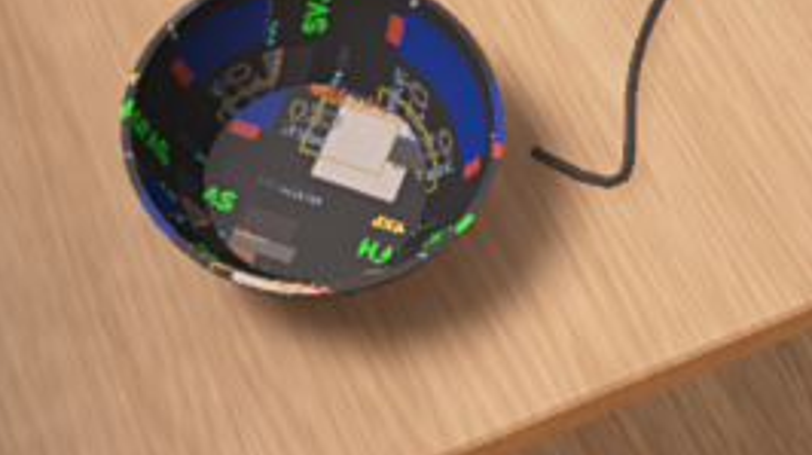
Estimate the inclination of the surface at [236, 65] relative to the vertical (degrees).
28°
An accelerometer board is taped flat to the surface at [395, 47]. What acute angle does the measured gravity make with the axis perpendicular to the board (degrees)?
64°
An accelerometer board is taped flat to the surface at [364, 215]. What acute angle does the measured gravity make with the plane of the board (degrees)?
90°
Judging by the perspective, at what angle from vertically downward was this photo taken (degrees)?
26°
